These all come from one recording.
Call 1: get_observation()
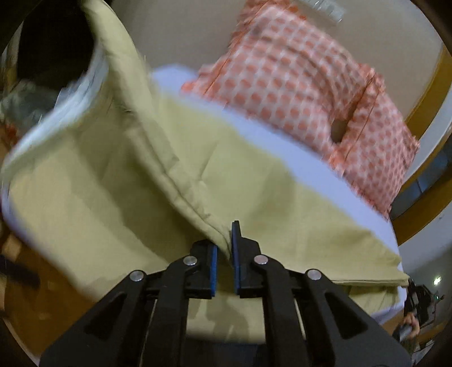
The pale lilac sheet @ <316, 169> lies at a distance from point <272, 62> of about 12.0 inches.
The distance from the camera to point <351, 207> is 15.4 inches.
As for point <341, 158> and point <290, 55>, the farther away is point <341, 158>.
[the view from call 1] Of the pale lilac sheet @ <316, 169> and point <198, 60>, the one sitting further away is point <198, 60>.
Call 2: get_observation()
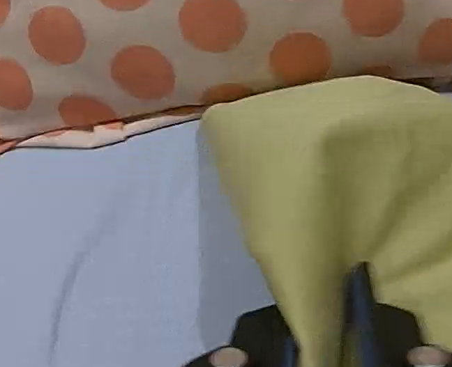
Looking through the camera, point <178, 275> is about 6.6 inches away.
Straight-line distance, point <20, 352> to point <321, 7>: 7.7 inches.
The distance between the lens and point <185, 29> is 7.2 inches.
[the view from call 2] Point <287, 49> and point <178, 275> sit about 4.3 inches from each other.
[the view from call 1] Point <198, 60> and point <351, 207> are 27.1 inches apart.
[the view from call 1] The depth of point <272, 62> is 14.4 inches.
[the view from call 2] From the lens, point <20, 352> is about 6.0 inches away.
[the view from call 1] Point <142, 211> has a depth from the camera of 5.0 inches.
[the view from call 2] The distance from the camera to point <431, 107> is 5.9 inches.
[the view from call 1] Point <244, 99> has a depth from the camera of 15.2 inches.
